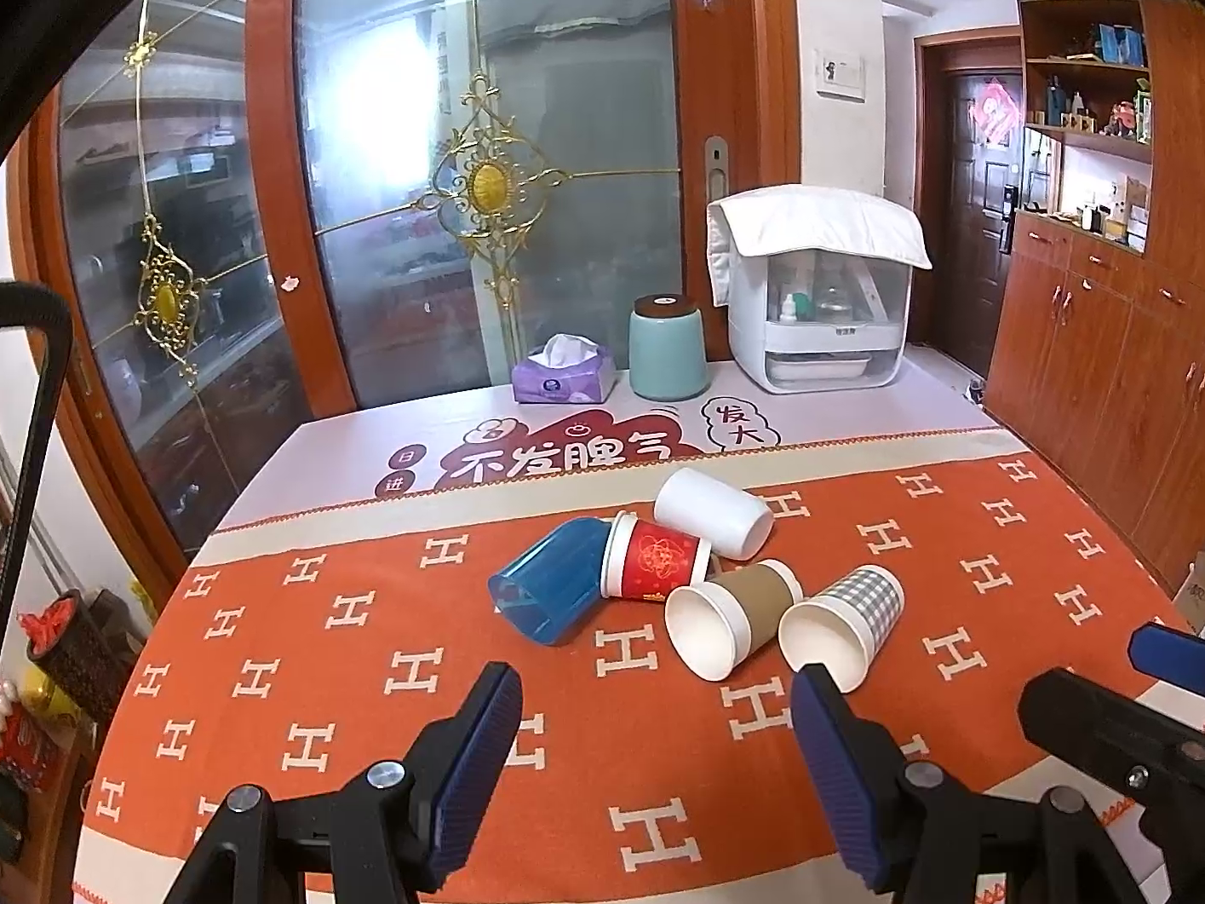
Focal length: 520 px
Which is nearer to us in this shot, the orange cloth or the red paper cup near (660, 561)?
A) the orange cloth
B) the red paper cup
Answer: B) the red paper cup
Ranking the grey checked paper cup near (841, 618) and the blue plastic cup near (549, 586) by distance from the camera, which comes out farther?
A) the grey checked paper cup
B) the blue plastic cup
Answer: B) the blue plastic cup
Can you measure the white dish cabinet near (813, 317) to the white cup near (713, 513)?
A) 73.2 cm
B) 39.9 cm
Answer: B) 39.9 cm
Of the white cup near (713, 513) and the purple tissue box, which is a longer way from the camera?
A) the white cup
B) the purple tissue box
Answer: B) the purple tissue box
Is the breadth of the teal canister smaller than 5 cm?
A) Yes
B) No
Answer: B) No
